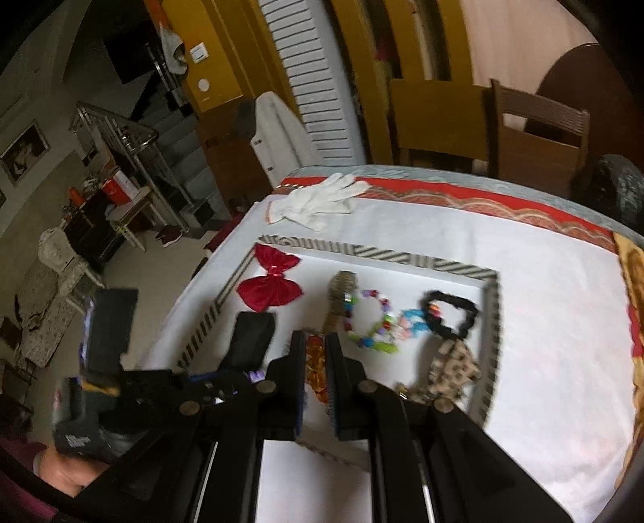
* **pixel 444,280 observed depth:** 27 cm
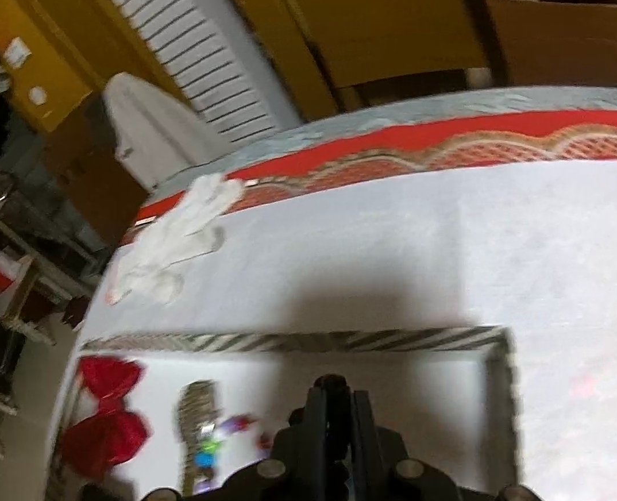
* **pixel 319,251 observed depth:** 25 cm
